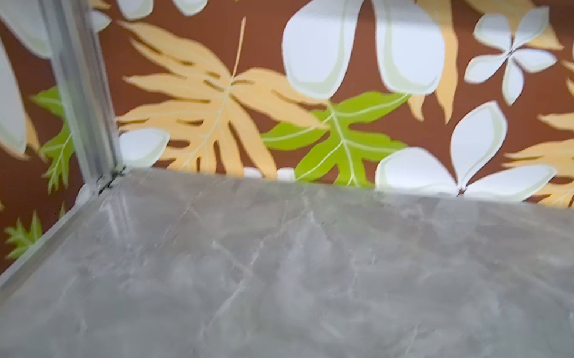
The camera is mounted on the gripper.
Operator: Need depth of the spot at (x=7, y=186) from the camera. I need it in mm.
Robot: The camera is 422 mm from the spot at (x=7, y=186).
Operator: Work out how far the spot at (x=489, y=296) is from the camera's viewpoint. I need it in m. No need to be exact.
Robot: Estimated at 0.33 m.
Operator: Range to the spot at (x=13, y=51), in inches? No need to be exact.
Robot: The depth is 17 in.
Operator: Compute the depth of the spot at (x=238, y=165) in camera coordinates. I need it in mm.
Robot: Approximately 544 mm.
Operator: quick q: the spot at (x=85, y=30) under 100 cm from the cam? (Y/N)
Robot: Y
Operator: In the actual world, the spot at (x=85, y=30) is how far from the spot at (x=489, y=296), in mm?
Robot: Roughly 496 mm in a straight line.
